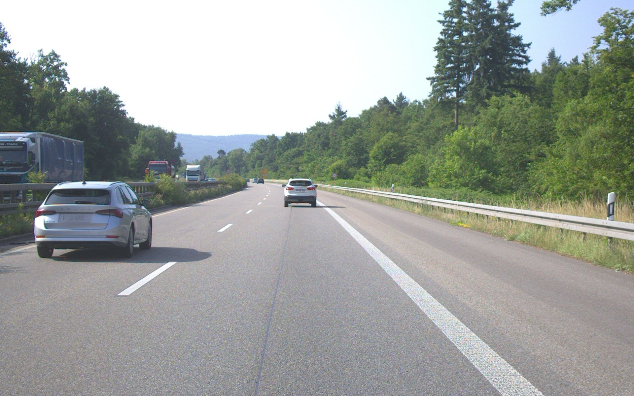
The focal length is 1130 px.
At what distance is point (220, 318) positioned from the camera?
41.6 ft

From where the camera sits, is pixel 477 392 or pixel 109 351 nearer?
pixel 477 392

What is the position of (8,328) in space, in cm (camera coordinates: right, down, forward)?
(-312, 136, 1153)

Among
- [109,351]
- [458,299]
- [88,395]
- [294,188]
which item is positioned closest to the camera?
[88,395]

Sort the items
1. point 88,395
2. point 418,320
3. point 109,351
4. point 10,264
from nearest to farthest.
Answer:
1. point 88,395
2. point 109,351
3. point 418,320
4. point 10,264

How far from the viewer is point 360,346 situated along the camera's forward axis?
34.2ft

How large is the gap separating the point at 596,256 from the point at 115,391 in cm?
1489

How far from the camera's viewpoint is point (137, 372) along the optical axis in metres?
9.02

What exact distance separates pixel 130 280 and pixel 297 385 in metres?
9.16

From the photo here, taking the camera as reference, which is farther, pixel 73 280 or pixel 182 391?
pixel 73 280

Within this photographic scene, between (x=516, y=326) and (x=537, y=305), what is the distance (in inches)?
86.9

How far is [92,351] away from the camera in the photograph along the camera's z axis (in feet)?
33.1

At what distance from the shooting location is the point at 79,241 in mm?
18873

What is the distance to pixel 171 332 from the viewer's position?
37.6ft

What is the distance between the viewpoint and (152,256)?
22.2 meters

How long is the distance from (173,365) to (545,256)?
1532 centimetres

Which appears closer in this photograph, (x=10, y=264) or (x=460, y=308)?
(x=460, y=308)

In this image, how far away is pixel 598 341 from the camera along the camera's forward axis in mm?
11035

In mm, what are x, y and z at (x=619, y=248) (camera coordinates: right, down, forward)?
(5357, 963, 19888)

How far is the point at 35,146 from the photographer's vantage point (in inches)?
2453

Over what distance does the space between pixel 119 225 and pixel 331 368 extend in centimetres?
1061

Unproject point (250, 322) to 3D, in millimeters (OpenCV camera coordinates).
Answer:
(-697, 1373, 12204)

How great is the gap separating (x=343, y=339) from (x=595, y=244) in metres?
12.3
